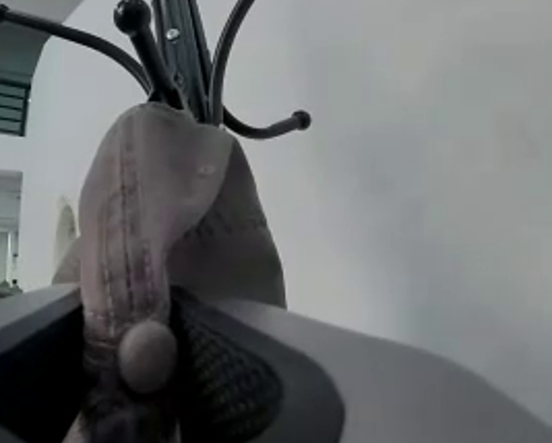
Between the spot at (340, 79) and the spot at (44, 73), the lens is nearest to the spot at (340, 79).
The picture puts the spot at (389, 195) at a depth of 42 centimeters.
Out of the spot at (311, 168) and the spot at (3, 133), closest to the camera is the spot at (311, 168).
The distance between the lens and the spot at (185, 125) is 12 centimeters.
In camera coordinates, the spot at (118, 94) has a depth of 98 centimeters.
